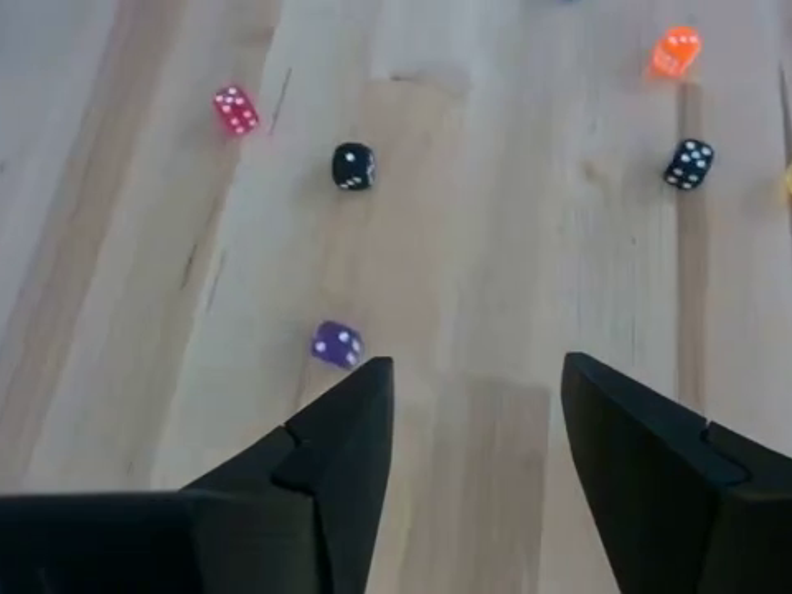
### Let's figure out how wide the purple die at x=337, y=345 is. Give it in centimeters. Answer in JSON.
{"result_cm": 1.8}

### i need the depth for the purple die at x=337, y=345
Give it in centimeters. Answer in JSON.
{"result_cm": 18.5}

